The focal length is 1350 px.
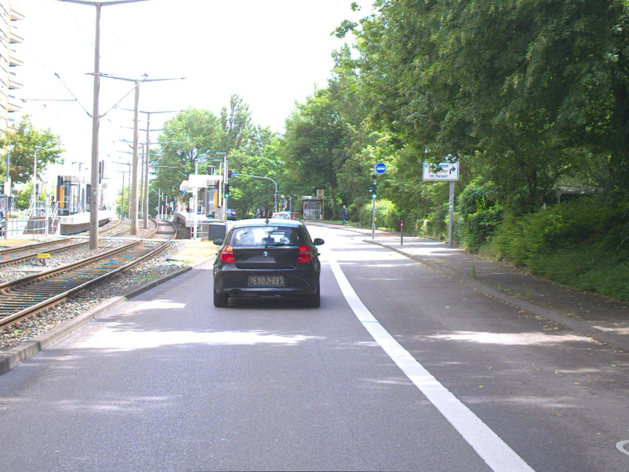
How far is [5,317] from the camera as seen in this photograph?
65.9ft

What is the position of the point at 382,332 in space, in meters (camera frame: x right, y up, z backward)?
(0.88, -1.24, -17.34)

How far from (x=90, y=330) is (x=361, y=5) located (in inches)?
627

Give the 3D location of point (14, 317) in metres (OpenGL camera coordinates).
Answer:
(-4.48, -1.21, -20.07)

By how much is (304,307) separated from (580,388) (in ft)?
32.5

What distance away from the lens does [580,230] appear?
31.8 meters

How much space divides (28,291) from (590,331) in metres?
12.3

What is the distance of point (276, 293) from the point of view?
20.4 meters

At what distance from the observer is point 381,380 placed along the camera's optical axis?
12340 millimetres

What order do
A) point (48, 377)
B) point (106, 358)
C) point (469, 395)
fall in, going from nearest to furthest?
1. point (469, 395)
2. point (48, 377)
3. point (106, 358)

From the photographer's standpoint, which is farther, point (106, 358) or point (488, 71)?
point (488, 71)

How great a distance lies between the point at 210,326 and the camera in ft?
59.2

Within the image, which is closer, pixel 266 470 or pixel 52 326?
pixel 266 470

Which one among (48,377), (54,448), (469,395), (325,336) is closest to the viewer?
(54,448)

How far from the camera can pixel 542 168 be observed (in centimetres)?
3615

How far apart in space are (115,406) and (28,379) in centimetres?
190

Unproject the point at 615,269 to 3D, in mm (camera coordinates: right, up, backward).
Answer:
(5546, -619, -24952)

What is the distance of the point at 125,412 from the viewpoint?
10.3 m

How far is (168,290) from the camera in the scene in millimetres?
25740

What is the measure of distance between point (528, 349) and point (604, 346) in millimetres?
1078

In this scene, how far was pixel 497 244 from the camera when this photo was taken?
44.6 m

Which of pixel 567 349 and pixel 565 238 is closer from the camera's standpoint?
pixel 567 349

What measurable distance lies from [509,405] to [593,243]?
20713 mm
